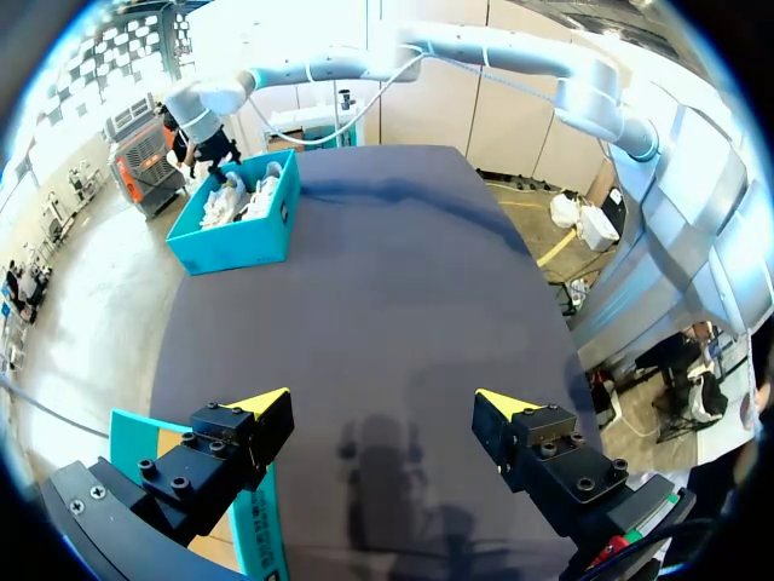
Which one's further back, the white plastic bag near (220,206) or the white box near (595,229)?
white box
